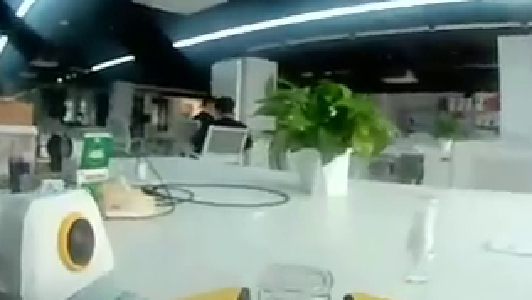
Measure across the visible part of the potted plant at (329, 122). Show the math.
Physical size ≈ 25.4 cm
Opposite edges: (290, 158), (360, 95)
Size in the image = √((360 − 290)² + (158 − 95)²) = 94 px
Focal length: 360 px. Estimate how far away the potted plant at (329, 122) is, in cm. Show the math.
Distance = focal length × physical size / size in the image = 360 × 25.4 / 94 = 97.3 cm
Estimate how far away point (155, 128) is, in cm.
502.3
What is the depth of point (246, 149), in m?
3.771
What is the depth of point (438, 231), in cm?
61.1
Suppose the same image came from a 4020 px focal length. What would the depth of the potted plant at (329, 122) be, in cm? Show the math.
Distance = focal length × physical size / size in the image = 4020 × 25.4 / 94 = 1086.3 cm
